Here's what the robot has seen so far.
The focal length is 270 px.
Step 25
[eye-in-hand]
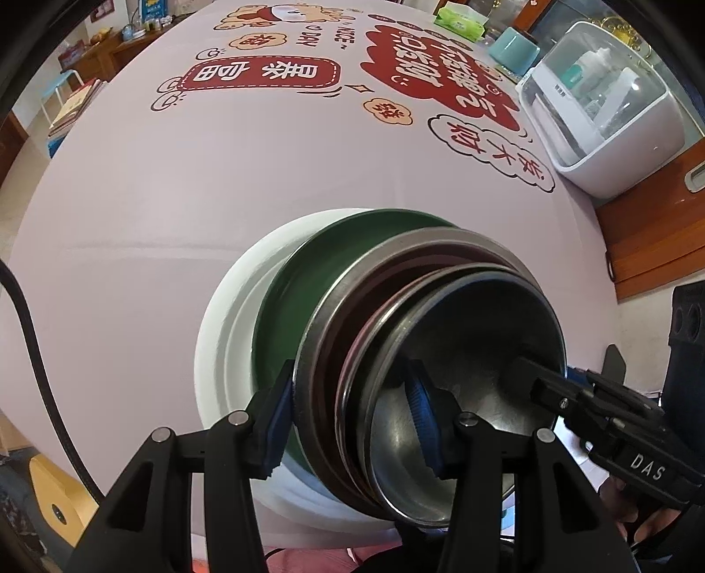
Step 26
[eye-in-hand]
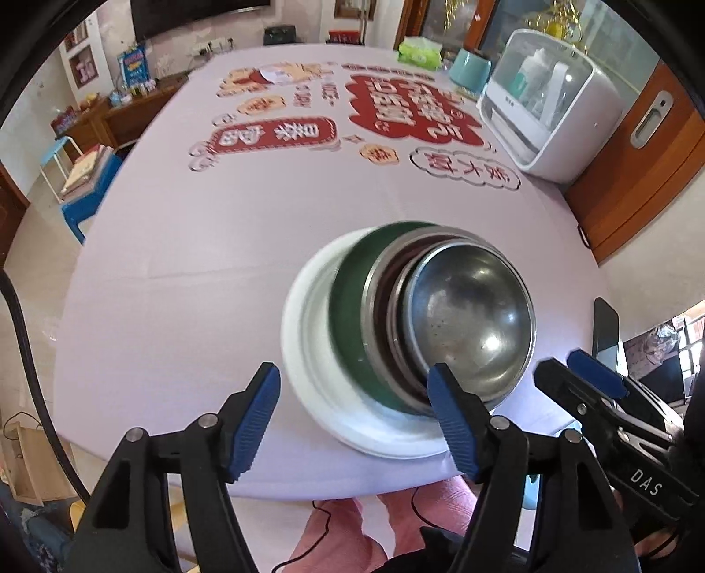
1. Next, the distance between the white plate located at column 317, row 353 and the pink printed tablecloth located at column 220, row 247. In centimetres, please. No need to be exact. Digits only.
16
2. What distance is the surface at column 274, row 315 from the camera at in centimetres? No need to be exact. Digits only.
25
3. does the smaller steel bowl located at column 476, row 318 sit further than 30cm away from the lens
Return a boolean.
False
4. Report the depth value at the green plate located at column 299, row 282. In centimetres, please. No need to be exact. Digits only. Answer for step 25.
15
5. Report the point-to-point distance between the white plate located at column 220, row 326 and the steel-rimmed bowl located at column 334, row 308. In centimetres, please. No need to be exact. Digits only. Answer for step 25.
9
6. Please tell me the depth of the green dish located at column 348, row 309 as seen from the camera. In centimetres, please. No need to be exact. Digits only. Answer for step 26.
21
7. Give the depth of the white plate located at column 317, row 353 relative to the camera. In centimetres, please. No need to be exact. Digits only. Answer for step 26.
23
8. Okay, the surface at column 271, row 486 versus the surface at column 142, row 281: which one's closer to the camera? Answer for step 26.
surface at column 271, row 486
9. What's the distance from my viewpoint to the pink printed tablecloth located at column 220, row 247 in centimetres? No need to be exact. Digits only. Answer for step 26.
27
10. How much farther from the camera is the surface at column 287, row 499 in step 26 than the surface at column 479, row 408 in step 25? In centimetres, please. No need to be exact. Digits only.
6
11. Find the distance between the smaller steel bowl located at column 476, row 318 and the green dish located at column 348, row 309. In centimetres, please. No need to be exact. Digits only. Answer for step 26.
10
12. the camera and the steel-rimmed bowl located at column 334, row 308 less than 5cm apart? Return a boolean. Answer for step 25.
False
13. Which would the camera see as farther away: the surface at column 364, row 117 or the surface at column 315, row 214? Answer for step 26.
surface at column 364, row 117
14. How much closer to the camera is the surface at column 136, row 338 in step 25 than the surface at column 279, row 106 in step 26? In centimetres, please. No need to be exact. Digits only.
26
